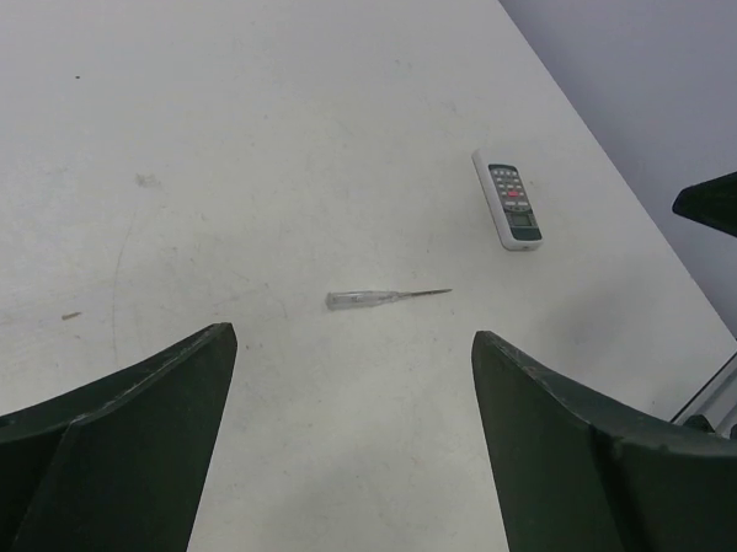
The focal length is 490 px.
Q: Tell me how far into the scene the whitish remote @ (x=508, y=199) sits, measured from the camera.
Options: 56 centimeters | 114 centimeters
A: 56 centimeters
Q: In this picture, how far from the camera is the screwdriver @ (x=383, y=299)?
Options: 23 centimeters | 45 centimeters
A: 45 centimeters
Q: What is the distance between the camera and pixel (x=49, y=214)?
Options: 37 centimeters | 19 centimeters | 10 centimeters
A: 37 centimeters
Q: Camera-wise, pixel (x=732, y=154) or pixel (x=23, y=140), which is closer?
Options: pixel (x=23, y=140) | pixel (x=732, y=154)
A: pixel (x=23, y=140)
Q: How far would I have to move to get from the whitish remote @ (x=508, y=199) to the screwdriver @ (x=383, y=299) in a straight line?
Options: 21 centimeters | 37 centimeters | 64 centimeters
A: 21 centimeters
Q: Would you say pixel (x=612, y=148) is behind pixel (x=604, y=271), depth-wise, from the camera's view?
Options: No | Yes
A: Yes
Q: Let me check the distance from pixel (x=732, y=154) to pixel (x=604, y=271).
Options: 10 centimeters | 23 centimeters
A: 23 centimeters
